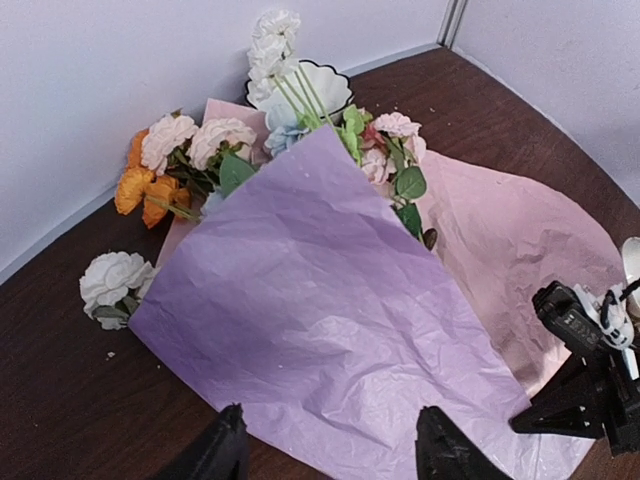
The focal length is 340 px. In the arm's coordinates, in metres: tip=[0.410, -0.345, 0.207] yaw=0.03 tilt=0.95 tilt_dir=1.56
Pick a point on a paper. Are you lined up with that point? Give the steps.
Paper: pixel (301, 309)
Where the gripper would land if it went straight down: (319, 426)
Error right in the image ≈ -0.013 m
Error up in the image ≈ 0.061 m
Image right, in the arm's axes = (cos(yaw), sin(yaw)) = (cos(0.03), sin(0.03)) = (1.000, 0.030)
Image up, in the arm's axes = (-sin(yaw), cos(yaw)) = (-0.030, 1.000)
Move = error right * image right + error up * image up = -0.013 * (1.000, 0.030) + 0.061 * (-0.030, 1.000) = (-0.015, 0.061) m
New position = tip + move = (0.410, -0.345) + (-0.015, 0.061) = (0.395, -0.284) m
Length of the move = sqrt((-0.015)^2 + 0.061^2) = 0.063 m
Lined up (within 0.02 m)? 0.063 >= 0.02, so no
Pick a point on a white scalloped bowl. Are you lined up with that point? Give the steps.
White scalloped bowl: pixel (332, 85)
Where the gripper would land if it went straight down: (319, 426)
Error right in the image ≈ 0.008 m
Error up in the image ≈ 0.395 m
Image right, in the arm's axes = (cos(yaw), sin(yaw)) = (cos(0.03), sin(0.03)) = (1.000, 0.030)
Image up, in the arm's axes = (-sin(yaw), cos(yaw)) = (-0.030, 1.000)
Move = error right * image right + error up * image up = 0.008 * (1.000, 0.030) + 0.395 * (-0.030, 1.000) = (-0.004, 0.395) m
New position = tip + move = (0.410, -0.345) + (-0.004, 0.395) = (0.406, 0.050) m
Length of the move = sqrt((-0.004)^2 + 0.395^2) = 0.395 m
Lined up (within 0.02 m)? 0.395 >= 0.02, so no
